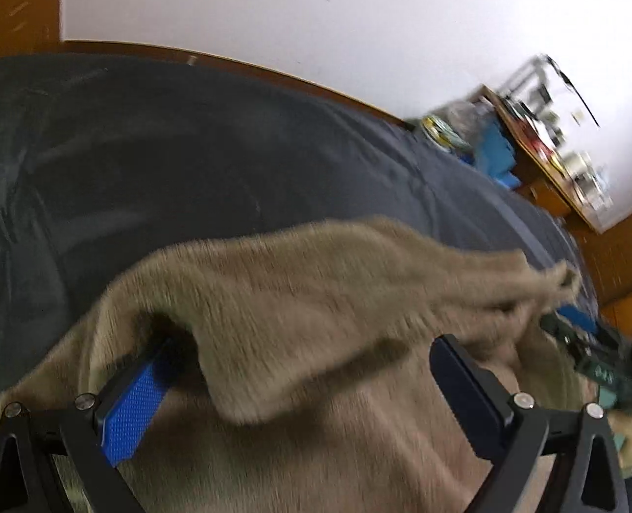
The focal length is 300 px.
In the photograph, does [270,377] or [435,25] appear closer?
[270,377]

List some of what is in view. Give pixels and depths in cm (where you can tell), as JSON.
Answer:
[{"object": "dark bed cover", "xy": [137, 160], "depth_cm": 15.3}, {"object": "brown fleece garment", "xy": [319, 306]}]

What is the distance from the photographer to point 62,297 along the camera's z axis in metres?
0.108

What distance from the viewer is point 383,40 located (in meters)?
1.085

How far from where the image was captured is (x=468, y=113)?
1342mm

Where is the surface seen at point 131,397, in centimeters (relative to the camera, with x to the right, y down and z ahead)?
(-5.5, 4.3, 7.0)

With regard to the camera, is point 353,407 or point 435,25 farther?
point 435,25

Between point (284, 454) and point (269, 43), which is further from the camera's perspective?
point (269, 43)

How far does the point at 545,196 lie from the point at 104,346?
1.909 meters

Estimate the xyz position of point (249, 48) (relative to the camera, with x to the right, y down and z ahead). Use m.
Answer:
(-0.296, -0.950, 1.099)

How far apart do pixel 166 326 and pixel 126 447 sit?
5.4cm

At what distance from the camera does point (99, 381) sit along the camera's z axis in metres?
0.081

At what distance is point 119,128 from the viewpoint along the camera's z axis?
153 millimetres

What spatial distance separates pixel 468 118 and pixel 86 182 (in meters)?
1.708

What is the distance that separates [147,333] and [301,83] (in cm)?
151.9

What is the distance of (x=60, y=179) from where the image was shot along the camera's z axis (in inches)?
4.88

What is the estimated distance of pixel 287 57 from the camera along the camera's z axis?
1.167 m

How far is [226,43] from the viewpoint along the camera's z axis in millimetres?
1063
